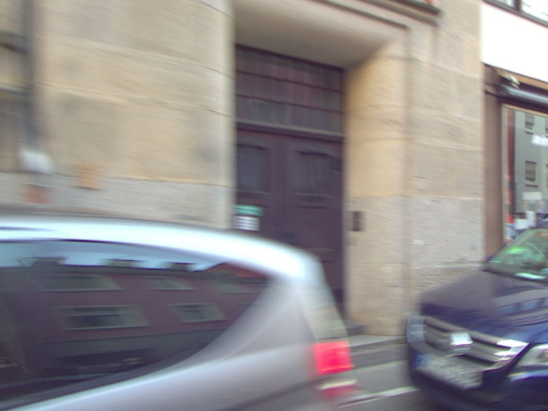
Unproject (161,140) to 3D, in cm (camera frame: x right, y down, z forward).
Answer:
(-102, -57, 536)

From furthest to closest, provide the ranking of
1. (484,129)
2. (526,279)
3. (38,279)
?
(484,129), (526,279), (38,279)

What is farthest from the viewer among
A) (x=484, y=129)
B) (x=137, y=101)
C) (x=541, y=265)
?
(x=484, y=129)

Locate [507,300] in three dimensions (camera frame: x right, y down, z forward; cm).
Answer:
(170, 67, 397)

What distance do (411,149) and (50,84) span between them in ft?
14.0

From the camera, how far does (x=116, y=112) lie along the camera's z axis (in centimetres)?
516

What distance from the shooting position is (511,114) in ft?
33.4

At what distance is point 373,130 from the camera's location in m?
7.21

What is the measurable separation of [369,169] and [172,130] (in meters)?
2.86

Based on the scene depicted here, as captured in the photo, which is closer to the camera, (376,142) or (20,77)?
(20,77)

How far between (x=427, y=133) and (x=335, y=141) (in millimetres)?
1202

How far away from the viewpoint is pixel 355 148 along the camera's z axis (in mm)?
7485

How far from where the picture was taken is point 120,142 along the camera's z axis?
5145 millimetres

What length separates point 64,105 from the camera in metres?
4.91

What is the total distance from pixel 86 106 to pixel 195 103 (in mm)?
1006

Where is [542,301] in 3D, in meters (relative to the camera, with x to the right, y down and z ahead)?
(1.94, 0.66, 3.89)

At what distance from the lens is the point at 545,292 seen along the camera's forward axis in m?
4.05

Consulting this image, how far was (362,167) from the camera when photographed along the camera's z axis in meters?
7.34

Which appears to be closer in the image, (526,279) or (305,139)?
(526,279)

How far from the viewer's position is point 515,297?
13.1 ft

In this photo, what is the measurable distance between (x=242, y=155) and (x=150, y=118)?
5.27ft

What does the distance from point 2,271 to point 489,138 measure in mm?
8279

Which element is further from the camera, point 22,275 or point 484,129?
point 484,129
